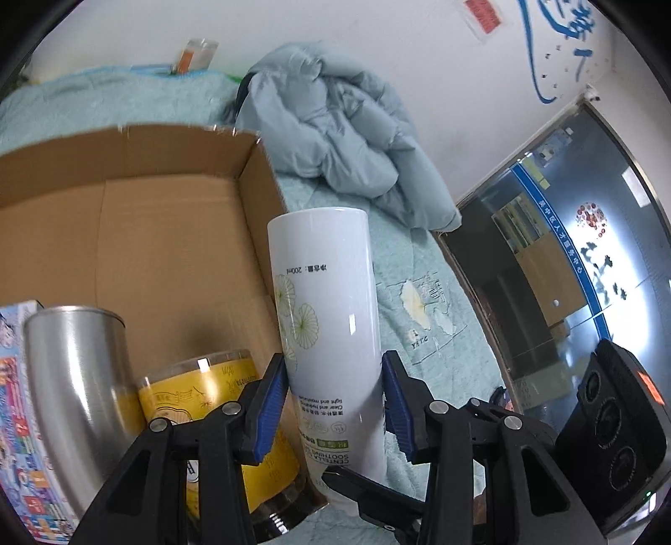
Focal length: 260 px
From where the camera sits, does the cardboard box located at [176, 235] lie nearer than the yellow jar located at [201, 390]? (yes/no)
No.
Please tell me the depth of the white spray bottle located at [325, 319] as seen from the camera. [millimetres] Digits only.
95
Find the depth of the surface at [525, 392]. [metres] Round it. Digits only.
1.85
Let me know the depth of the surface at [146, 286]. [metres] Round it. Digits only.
0.18
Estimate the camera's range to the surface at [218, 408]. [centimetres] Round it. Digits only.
8
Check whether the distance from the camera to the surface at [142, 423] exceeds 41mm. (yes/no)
Yes.
